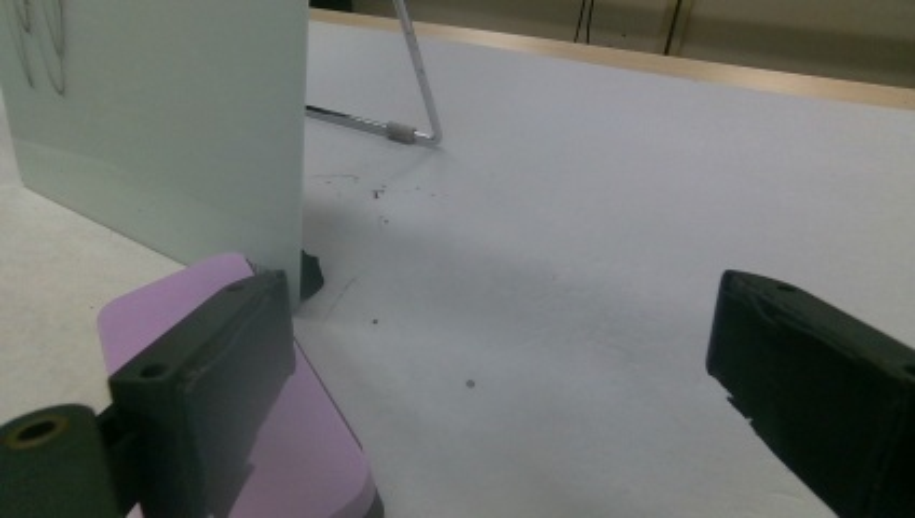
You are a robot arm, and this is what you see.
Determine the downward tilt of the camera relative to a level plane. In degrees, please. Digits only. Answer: 42
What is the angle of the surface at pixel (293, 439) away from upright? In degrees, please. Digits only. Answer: 89
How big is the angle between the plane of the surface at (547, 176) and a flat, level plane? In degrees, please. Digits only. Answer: 0
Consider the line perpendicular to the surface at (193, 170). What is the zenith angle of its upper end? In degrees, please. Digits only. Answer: 69
